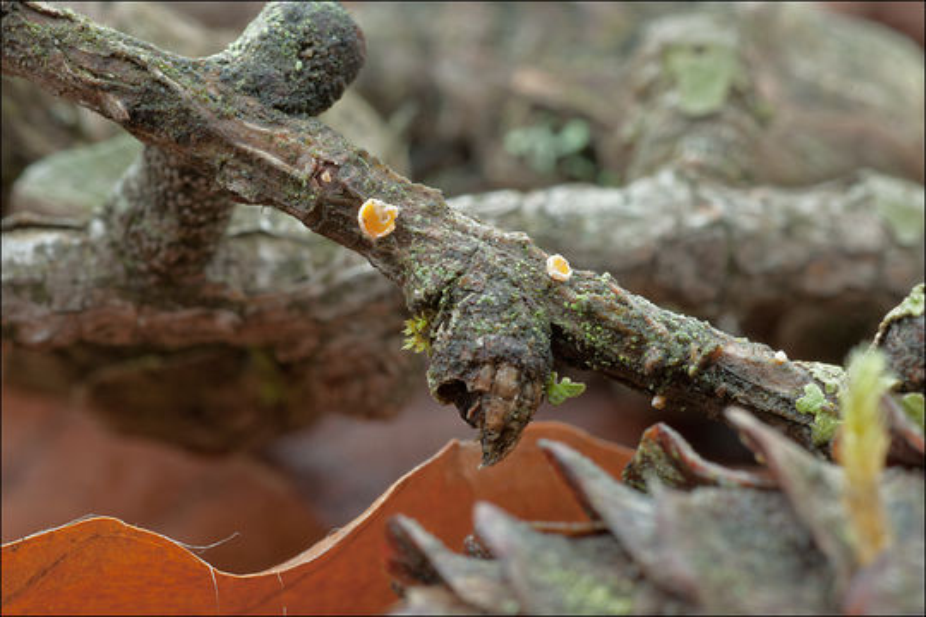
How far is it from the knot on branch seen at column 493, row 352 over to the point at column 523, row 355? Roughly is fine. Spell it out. two millimetres
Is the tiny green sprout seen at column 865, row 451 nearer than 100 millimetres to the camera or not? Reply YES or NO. YES
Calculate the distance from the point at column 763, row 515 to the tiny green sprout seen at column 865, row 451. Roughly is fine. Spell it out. seven millimetres
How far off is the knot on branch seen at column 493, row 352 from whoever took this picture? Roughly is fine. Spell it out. seventy-seven millimetres
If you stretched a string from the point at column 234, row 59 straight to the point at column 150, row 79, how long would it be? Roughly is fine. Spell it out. six millimetres
